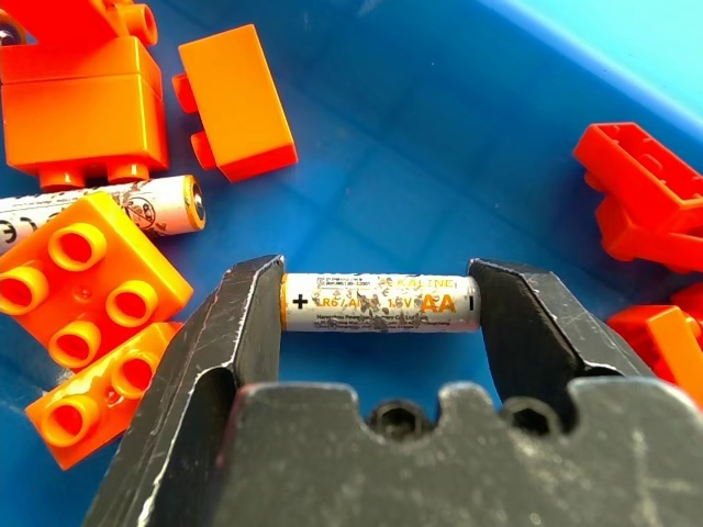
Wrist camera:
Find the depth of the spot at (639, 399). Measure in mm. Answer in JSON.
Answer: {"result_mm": 58}
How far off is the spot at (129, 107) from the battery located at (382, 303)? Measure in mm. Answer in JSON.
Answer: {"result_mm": 75}
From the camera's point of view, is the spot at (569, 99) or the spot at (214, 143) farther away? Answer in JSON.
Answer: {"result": "spot at (569, 99)"}
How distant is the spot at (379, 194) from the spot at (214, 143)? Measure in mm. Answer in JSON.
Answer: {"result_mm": 44}
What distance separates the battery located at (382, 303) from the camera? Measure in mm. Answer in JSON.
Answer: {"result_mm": 104}
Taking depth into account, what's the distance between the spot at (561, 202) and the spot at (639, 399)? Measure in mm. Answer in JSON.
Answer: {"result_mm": 76}
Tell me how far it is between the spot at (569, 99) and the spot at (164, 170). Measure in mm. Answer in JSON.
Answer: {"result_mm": 114}
